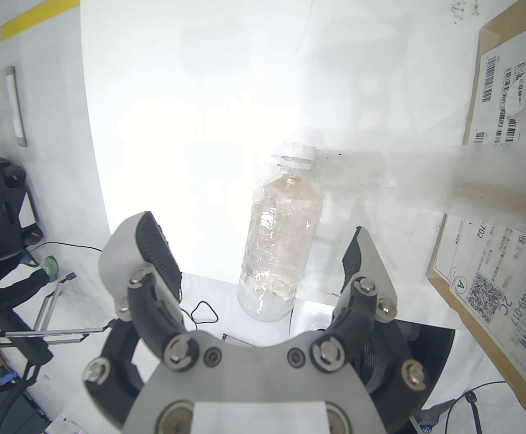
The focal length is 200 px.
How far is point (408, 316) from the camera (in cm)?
22.9
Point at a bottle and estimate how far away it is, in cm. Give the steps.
Position in the image: (269, 261)
Opposite edges: (261, 320), (300, 144)
Size in the image = √((300 − 261)² + (320 − 144)²) = 180 px
Real size ≈ 17.5 cm
Depth = focal length × real size ÷ size in the image = 200 × 17.5 ÷ 180 = 19.4 cm
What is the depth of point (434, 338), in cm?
54.5
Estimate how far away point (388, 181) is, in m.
0.19
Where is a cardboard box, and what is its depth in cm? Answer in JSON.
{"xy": [457, 270], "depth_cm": 15.9}
